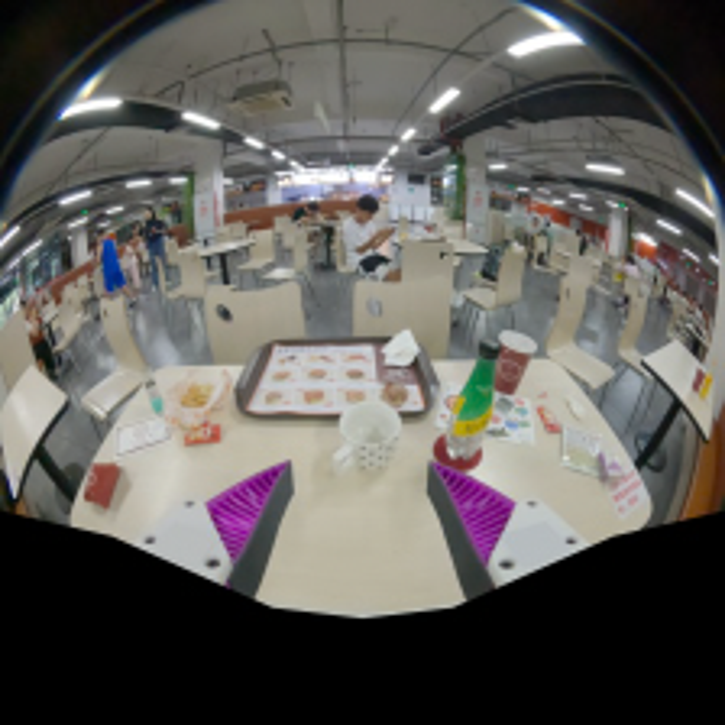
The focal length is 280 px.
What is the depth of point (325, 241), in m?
4.38
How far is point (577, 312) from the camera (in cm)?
134.0
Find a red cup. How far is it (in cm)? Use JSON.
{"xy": [513, 357], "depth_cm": 53.4}
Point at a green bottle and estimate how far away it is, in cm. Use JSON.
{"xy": [474, 406], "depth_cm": 37.3}
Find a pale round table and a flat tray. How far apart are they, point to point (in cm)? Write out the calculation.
Pale round table: at (341, 558), depth ≈ 30.4 cm
Flat tray: at (315, 380), depth ≈ 62.2 cm
Gap in the image plane ≈ 23.0 cm
Depth gap = 62.2 - 30.4 = 31.8 cm
Distance = √(gap in the image plane² + depth gap²) = √(23.0² + 31.8²) = 39.2 cm
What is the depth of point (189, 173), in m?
4.92
